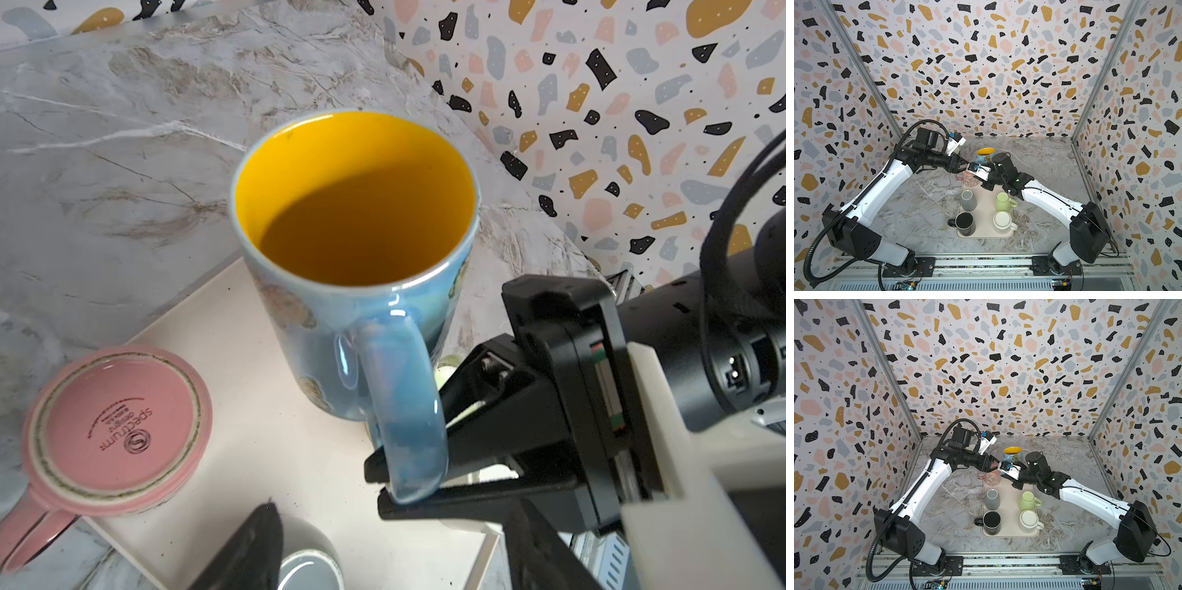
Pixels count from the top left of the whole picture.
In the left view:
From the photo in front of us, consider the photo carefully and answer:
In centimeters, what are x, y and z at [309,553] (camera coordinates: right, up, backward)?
(-5.3, -15.2, -23.2)

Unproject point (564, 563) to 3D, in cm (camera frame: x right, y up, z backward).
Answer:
(3.2, -4.7, -6.8)

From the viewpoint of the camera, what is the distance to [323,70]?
56.1cm

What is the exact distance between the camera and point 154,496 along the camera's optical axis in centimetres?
20.0

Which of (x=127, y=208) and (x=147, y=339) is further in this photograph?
(x=127, y=208)

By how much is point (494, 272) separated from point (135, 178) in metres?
0.451

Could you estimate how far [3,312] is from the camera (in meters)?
0.295

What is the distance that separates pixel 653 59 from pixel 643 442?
2.083 ft

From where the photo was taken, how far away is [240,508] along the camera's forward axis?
1.018 feet

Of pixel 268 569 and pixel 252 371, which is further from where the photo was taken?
pixel 252 371

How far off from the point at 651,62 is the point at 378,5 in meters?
0.470

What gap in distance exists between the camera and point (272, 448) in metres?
0.339

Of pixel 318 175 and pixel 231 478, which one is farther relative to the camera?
pixel 231 478

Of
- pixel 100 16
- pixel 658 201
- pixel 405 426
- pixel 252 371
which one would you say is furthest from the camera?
pixel 658 201

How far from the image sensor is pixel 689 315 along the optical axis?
0.484 feet

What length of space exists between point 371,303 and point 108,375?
0.188 metres

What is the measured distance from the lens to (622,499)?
0.440 ft

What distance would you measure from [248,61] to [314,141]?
0.449m

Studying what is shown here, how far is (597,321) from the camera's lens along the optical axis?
5.03 inches

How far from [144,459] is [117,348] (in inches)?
2.38

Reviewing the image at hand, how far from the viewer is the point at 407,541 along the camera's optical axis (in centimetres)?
35.9

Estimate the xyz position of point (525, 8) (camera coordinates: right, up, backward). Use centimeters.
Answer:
(20.7, 41.5, -60.1)

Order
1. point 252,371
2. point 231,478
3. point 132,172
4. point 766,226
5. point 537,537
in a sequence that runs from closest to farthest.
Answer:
1. point 537,537
2. point 766,226
3. point 231,478
4. point 252,371
5. point 132,172
